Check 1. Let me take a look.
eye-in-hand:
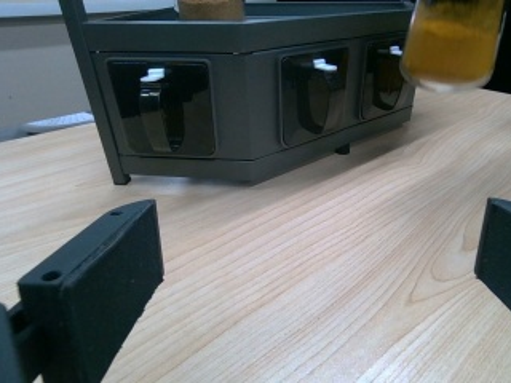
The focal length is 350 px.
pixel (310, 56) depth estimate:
0.300m
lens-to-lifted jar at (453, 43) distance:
0.304m
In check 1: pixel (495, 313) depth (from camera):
0.192m
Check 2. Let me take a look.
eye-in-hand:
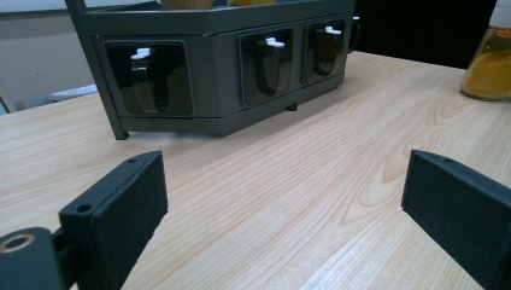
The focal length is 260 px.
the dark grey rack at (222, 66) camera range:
0.278m
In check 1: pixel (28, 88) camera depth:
1.336m
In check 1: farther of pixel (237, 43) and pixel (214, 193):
pixel (214, 193)
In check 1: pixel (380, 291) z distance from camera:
0.213m
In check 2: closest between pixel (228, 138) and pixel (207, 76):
pixel (207, 76)
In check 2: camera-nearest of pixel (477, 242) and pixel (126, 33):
pixel (477, 242)
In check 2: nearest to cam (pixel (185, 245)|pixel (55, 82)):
pixel (185, 245)
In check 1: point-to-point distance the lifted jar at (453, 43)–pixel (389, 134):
0.151m
